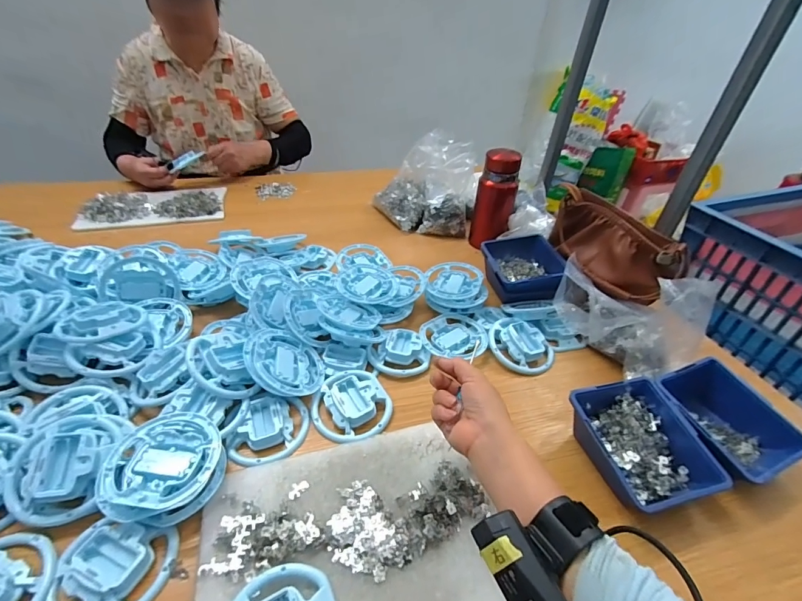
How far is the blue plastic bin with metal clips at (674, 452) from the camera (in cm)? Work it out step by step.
Edges: (593, 386), (687, 502)
True size ≈ 17.5 cm
Apparent size = √((687 − 593)² + (502 − 386)²) = 149 px
Focal length ≈ 390 px
Depth = focal length × true size ÷ apparent size = 390 × 17.5 ÷ 149 = 45.8 cm
